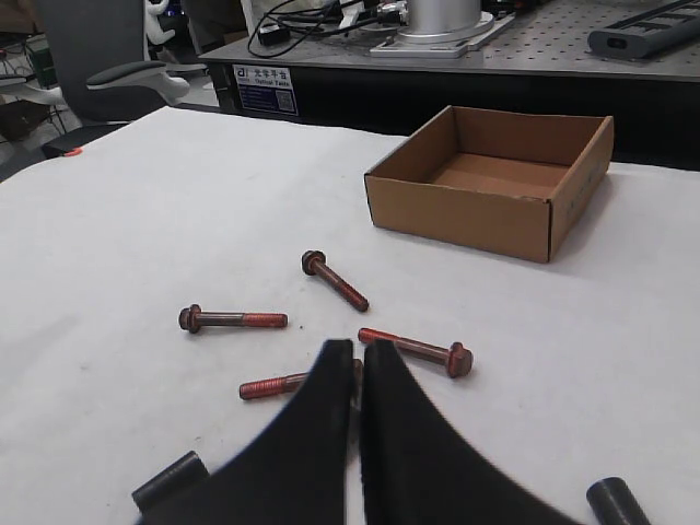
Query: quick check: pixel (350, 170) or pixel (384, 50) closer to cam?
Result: pixel (350, 170)
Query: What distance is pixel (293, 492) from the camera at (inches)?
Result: 2.5 inches
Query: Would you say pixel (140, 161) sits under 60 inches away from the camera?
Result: yep
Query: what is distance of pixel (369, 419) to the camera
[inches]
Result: 3.9 inches
